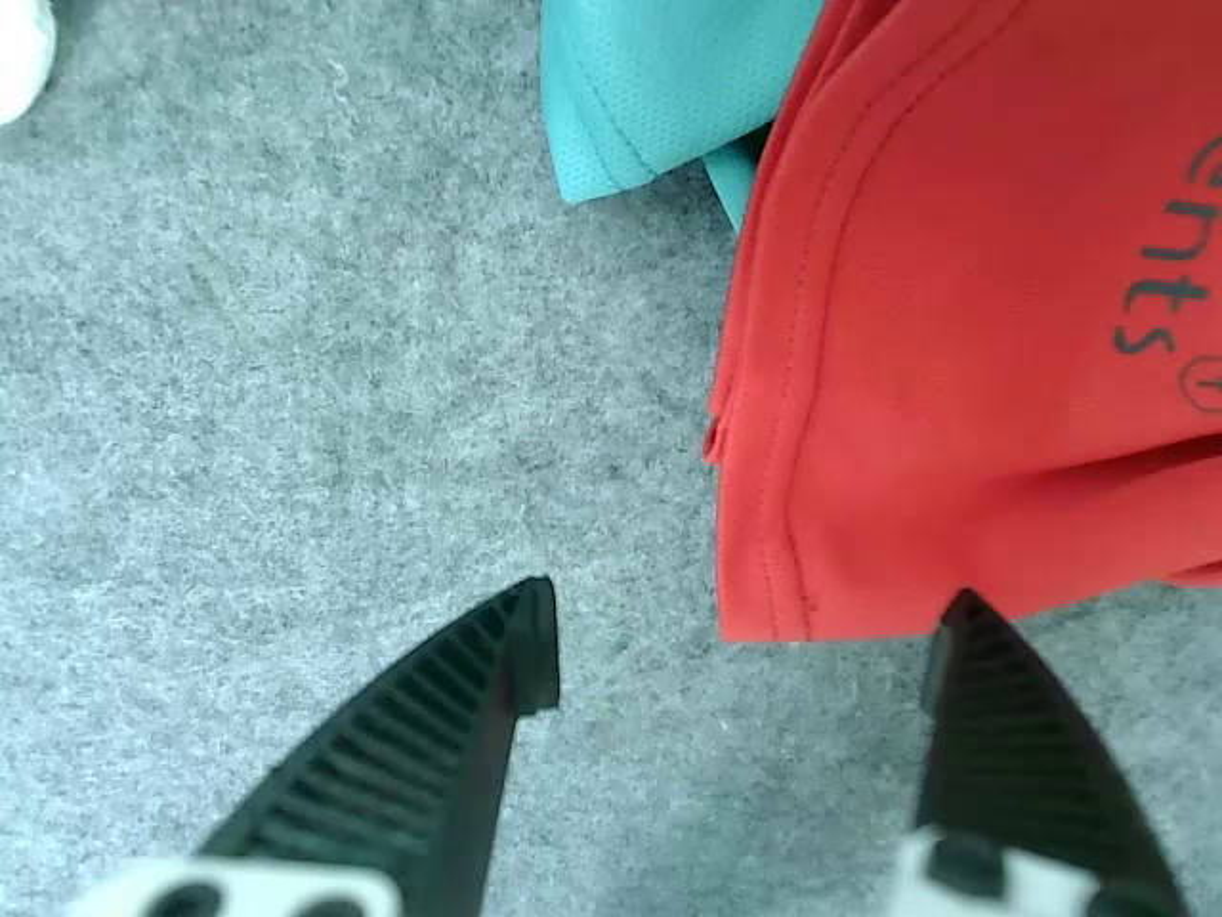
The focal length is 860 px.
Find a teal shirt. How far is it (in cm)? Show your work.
Location: (650, 98)
Edges: (543, 115), (774, 115)
Size in pixels = 774 - 543 = 231 px
True size: about 3.9 cm
Distance from the camera = focal length * true size / size in pixels = 860 * 3.9 / 231 = 14.5 cm
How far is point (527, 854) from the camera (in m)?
0.243
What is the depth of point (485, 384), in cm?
18.2
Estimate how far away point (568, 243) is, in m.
0.169
